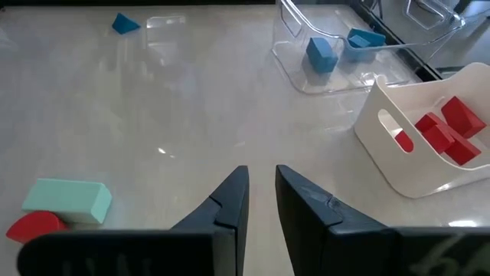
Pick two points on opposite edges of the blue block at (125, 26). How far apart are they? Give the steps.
Physical size ≈ 3.8 cm
Edges: (114, 20), (133, 31)
Size in the image = sqrt((133 - 114)^2 + (31 - 20)^2) = 22 px
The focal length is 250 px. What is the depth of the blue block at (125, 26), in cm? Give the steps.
Distance = focal length * physical size / size in the image = 250 * 3.8 / 22 = 43.2 cm
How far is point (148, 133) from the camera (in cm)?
30.8
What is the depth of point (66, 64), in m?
0.370
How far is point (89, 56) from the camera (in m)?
0.385
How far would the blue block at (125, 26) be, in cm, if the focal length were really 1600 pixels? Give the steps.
Distance = focal length * physical size / size in the image = 1600 * 3.8 / 22 = 276.4 cm
